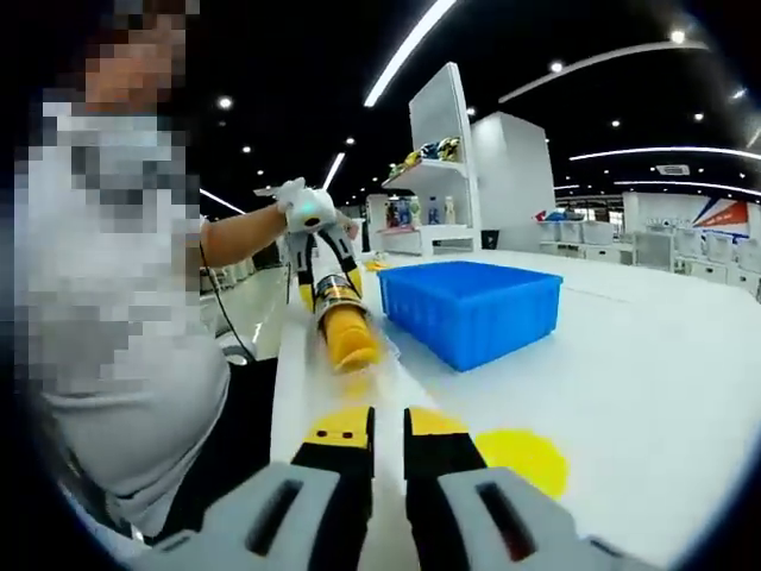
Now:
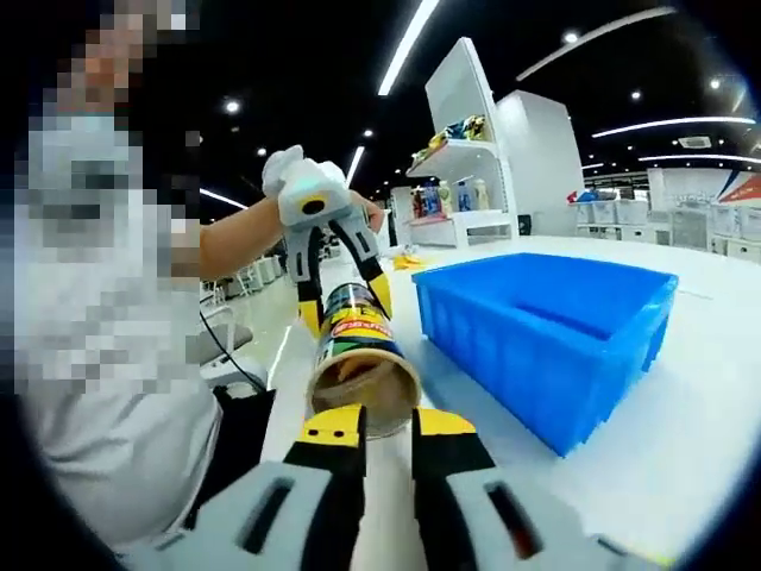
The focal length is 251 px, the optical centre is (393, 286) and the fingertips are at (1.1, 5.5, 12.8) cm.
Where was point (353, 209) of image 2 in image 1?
[337, 224]
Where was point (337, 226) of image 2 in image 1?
[325, 234]
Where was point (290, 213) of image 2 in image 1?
[296, 224]
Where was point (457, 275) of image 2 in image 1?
[413, 274]
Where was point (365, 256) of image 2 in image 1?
[345, 255]
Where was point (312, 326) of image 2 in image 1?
[308, 302]
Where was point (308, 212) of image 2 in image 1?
[308, 225]
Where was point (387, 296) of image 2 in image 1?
[359, 283]
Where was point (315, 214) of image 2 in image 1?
[312, 226]
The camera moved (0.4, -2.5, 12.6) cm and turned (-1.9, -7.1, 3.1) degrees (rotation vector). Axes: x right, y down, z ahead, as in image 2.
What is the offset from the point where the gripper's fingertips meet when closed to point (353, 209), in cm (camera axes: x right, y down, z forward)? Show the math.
In image 1: (337, 224)
Lens distortion: too large to triangulate
Depth by eye ~ 26.8 cm
Right of the camera ~ -4.5 cm
Down from the camera ~ -8.5 cm
From the fingertips = (right, down, depth) - fingertips = (-4.5, -8.5, 26.8) - (1.1, 5.5, 12.8) = (-5.6, -14.0, 14.0) cm
Between the fingers? no
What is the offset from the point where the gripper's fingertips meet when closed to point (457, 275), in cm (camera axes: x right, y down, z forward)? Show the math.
In image 1: (413, 274)
Lens distortion: too large to triangulate
Depth by eye ~ 28.1 cm
Right of the camera = (x - centre x) * depth / focal length = (457 - 393) * 28.1 / 251 = 7.2 cm
Down from the camera = (y - centre y) * depth / focal length = (275 - 286) * 28.1 / 251 = -1.2 cm
From the fingertips = (right, down, depth) - fingertips = (7.2, -1.2, 28.1) - (1.1, 5.5, 12.8) = (6.1, -6.7, 15.3) cm
Between the fingers? no
